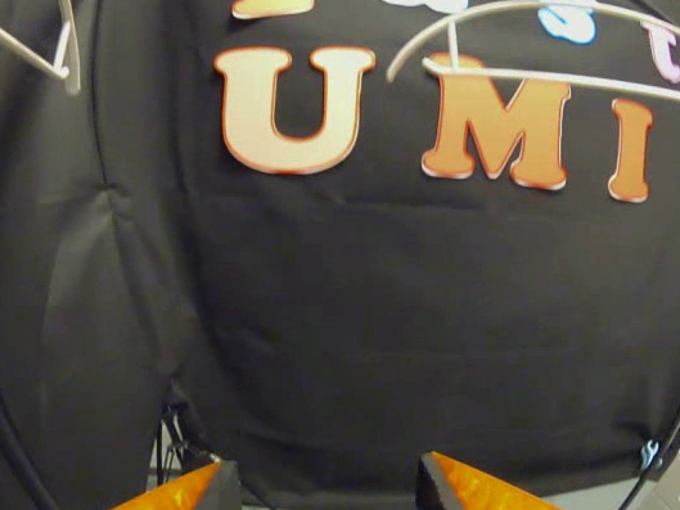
- Need to know if the surface at <382, 14> is further from the camera than the surface at <192, 448>. Reply YES or NO.
- NO.
- Please report the distance between the lens and the surface at <64, 312>.
- Roughly 64.9 centimetres from the viewpoint.
- Camera distance of the surface at <572, 239>?
- Looks like 81.3 centimetres.
